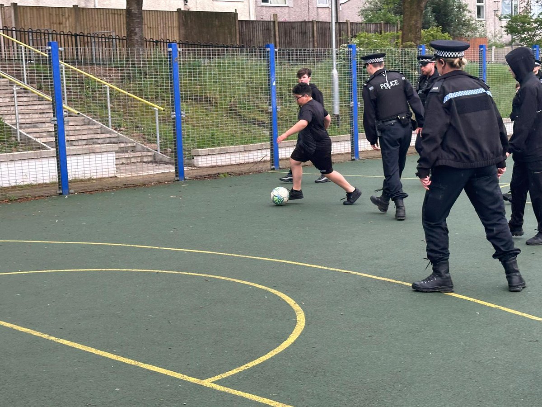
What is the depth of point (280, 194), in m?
10.67
